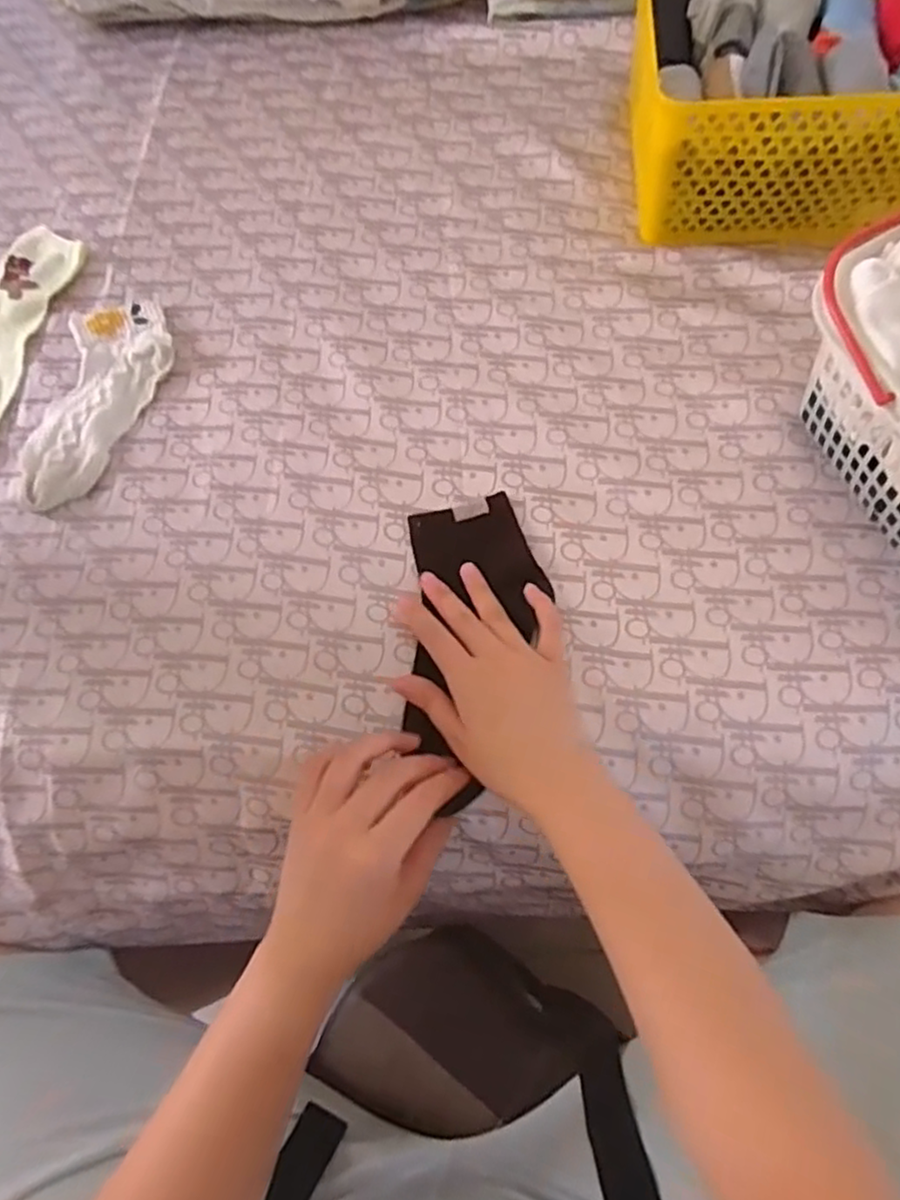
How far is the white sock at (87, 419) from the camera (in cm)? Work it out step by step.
Edges: (133, 301), (56, 509)
Actual size ≈ 17.3 cm
Size in pixels = sqrt((133 - 56)^2 + (509 - 301)^2) = 222 px
Focal length ≈ 680 px
Distance = focal length * actual size / size in pixels = 680 * 17.3 / 222 = 53.0 cm
